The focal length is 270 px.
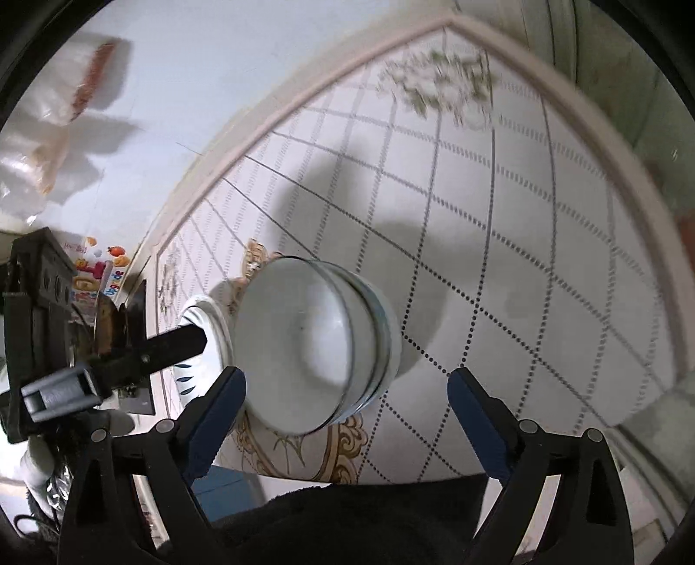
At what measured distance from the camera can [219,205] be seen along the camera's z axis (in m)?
0.42

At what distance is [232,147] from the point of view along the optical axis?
0.41m

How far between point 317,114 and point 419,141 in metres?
0.17

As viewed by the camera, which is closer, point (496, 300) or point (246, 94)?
point (496, 300)

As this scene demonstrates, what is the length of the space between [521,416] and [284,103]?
0.50 meters

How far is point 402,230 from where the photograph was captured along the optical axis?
233 mm

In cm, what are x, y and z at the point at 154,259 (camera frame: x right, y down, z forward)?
(-53.0, -9.0, 60.2)

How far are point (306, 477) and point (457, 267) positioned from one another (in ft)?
0.90

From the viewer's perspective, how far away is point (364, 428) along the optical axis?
0.23 meters

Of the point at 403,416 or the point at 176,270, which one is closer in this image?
the point at 403,416

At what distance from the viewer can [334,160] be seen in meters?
0.29

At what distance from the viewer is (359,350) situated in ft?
0.47

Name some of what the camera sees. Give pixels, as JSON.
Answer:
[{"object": "white wall", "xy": [195, 65]}]

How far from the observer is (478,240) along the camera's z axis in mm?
196

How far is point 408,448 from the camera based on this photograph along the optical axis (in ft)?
0.67

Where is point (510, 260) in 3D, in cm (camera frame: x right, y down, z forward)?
(12.6, -2.4, 18.0)

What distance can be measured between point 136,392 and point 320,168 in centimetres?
88.4

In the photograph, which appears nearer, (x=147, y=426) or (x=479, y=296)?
(x=479, y=296)
